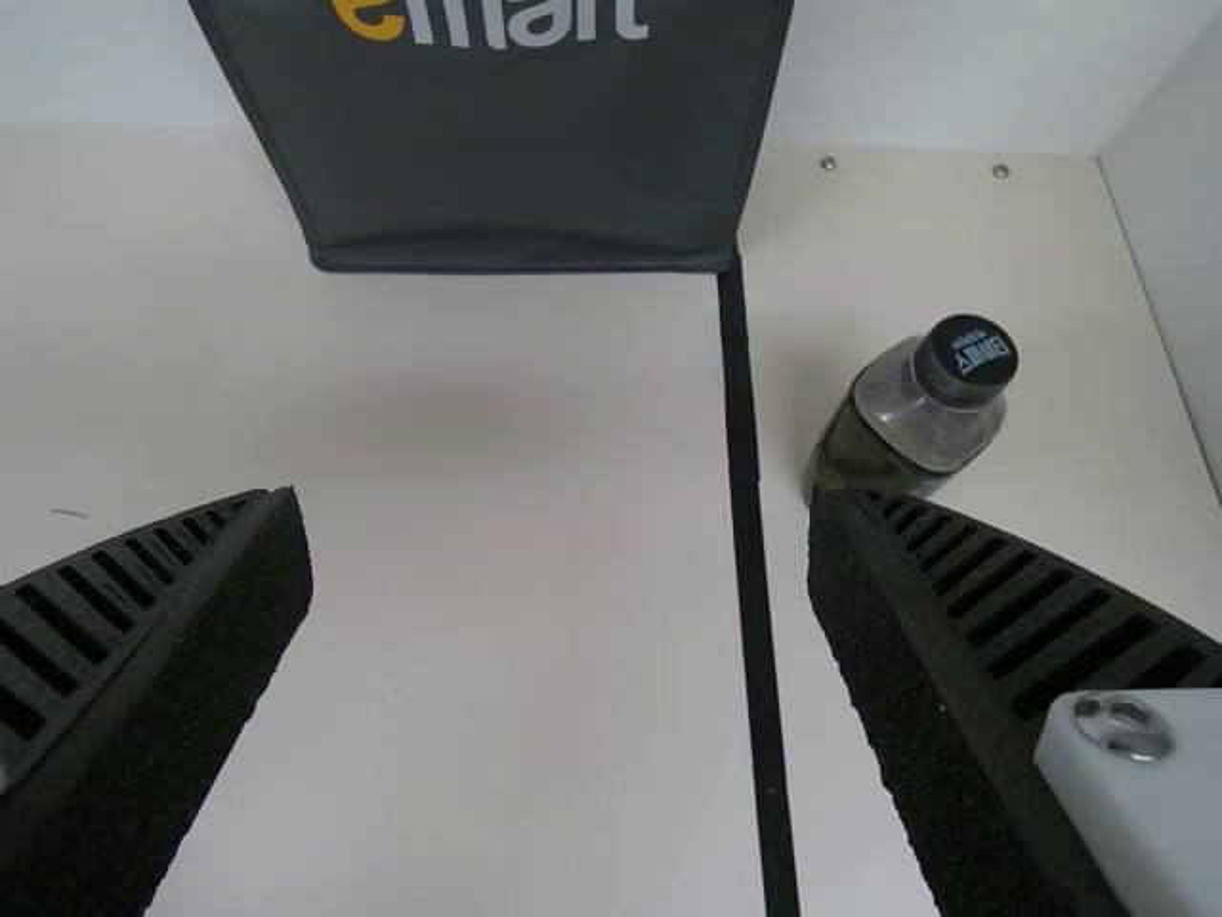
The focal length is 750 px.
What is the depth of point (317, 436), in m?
0.471
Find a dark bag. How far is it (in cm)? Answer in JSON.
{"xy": [443, 134], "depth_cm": 41.7}
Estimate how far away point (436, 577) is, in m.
0.436
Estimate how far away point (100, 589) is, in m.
0.084
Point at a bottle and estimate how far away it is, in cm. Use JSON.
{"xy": [923, 409], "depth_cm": 33.8}
